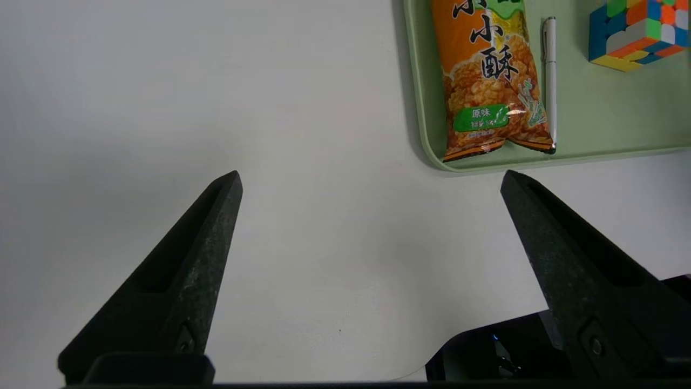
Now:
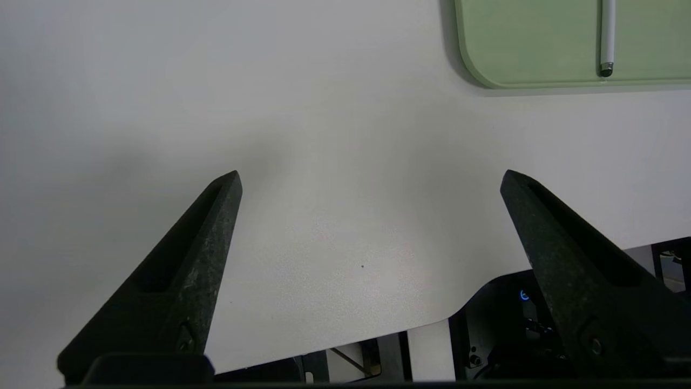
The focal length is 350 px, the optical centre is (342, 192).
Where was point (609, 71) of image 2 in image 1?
[552, 150]
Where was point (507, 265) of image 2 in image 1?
[467, 323]
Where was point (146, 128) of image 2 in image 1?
[158, 223]
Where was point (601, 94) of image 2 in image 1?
[546, 172]
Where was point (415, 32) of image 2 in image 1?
[383, 128]
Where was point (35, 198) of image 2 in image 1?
[68, 286]
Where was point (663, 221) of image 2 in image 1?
hidden
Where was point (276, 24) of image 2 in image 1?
[265, 131]
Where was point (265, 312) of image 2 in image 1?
[257, 373]
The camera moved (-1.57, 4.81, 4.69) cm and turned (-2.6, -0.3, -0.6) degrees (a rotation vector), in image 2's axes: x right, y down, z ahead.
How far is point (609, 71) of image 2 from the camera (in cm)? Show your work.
In image 1: (552, 150)
Lens distortion: small
Corrected for the turn = (552, 150) rotated by (2.6, 0.3, 0.6) degrees = (556, 136)
Disparity in y = 136 − 71 = 65 px
Pixels from centre = 136 − 192 = -56 px
Depth = (focal length × move down − pixels from centre × move ahead) / disparity = (350 × 4.81 − (-56) × 4.69) / 65 = (1683.5 − (-262.64)) / 65 = 1946.14 / 65 = 29.9 cm
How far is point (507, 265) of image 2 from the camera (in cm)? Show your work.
In image 1: (467, 323)
Lens distortion: small
Corrected for the turn = (467, 323) rotated by (2.6, 0.3, 0.6) degrees = (466, 307)
Disparity in y = 307 − 265 = 42 px
Pixels from centre = 307 − 192 = 115 px
Depth = (focal length × move down − pixels from centre × move ahead) / disparity = (350 × 4.81 − 115 × 4.69) / 42 = (1683.5 − 539.35) / 42 = 1144.15 / 42 = 27.2 cm
